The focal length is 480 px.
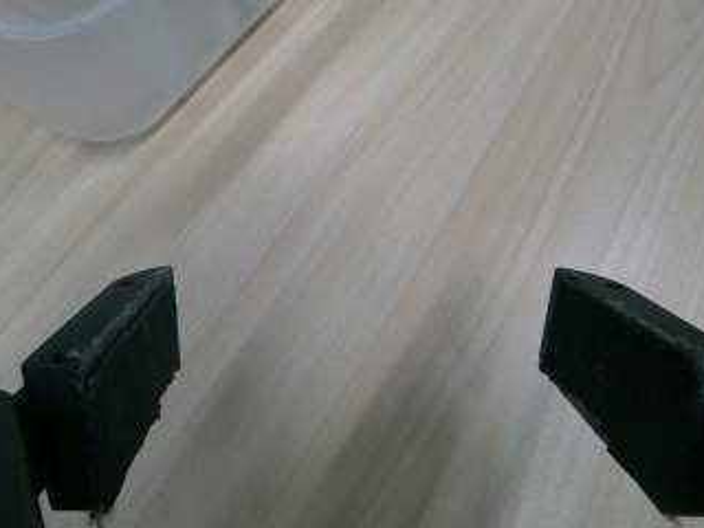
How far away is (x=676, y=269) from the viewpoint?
0.150m

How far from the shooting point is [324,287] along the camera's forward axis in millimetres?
136

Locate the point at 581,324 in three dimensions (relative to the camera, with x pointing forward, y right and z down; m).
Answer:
(0.085, 0.039, 0.010)

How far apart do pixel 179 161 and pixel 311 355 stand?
7.3cm

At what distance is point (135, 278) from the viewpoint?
0.084 m

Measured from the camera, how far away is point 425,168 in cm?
15.4

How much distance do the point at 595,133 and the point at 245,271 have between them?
0.411ft

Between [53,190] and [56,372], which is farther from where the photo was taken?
[53,190]

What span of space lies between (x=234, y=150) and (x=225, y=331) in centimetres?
5.8

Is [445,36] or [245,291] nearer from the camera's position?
[245,291]

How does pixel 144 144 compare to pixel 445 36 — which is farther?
pixel 445 36

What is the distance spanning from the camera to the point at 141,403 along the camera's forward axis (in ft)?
0.245

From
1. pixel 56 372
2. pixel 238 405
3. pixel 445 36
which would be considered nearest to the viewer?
pixel 56 372

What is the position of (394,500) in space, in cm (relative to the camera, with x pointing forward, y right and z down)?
(11.8, 1.0, 5.8)

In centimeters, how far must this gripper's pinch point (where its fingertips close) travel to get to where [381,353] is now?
2.5

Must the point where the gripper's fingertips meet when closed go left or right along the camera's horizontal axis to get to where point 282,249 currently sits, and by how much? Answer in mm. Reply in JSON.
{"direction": "left", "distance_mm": 22}

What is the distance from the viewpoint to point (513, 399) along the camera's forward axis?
0.428 feet

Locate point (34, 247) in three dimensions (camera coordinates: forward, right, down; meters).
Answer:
(0.130, -0.091, -0.005)

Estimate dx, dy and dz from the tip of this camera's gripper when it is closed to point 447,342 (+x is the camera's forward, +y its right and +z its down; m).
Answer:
(0.020, 0.025, 0.014)

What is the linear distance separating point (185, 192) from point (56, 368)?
0.092 metres

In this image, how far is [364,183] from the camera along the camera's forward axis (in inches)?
5.89

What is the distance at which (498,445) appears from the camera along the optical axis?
0.412 ft

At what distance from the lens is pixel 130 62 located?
4.54 inches

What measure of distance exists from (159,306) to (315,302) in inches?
2.28

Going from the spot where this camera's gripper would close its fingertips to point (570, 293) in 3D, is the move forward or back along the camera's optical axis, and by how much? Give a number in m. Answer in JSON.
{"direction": "back", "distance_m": 0.027}

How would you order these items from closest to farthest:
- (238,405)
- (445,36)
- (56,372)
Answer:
(56,372), (238,405), (445,36)
